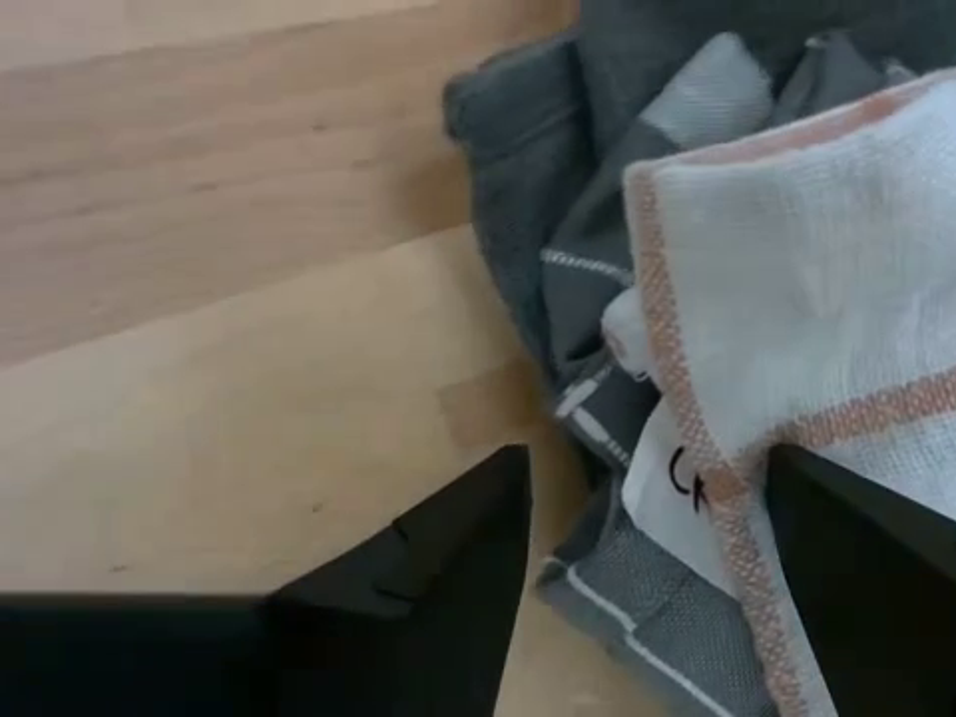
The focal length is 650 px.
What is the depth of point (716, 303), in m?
0.099
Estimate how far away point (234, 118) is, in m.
0.115
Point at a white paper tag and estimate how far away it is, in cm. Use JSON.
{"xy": [662, 494], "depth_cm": 10.9}
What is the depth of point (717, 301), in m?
0.099
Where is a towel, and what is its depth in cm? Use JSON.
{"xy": [919, 257], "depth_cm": 9.6}
